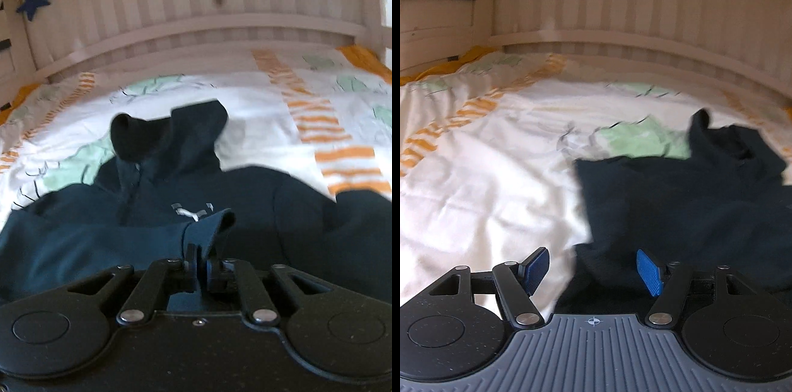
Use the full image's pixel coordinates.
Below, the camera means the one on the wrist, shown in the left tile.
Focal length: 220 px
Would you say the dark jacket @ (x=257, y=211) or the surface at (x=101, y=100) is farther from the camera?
The surface at (x=101, y=100).
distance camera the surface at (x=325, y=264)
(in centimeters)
14.1 centimeters.
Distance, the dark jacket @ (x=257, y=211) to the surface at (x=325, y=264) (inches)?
3.3 inches.
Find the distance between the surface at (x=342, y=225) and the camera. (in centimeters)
15.5 centimeters.
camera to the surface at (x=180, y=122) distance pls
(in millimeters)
319 millimeters.
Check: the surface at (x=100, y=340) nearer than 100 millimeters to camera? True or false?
True.
